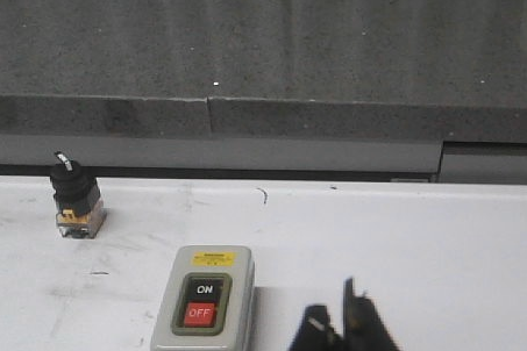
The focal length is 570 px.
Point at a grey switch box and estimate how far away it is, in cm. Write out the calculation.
Pixel: (203, 322)
Endpoints: (158, 316), (250, 325)
Apparent span = √((250 − 158)² + (325 − 316)²) = 92 px
Physical span ≈ 6.1 cm
Distance from the camera = focal length × physical span / apparent span = 570 × 6.1 / 92 = 37.8 cm
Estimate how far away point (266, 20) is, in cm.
67.3
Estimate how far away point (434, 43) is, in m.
0.631
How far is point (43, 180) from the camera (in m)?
0.568
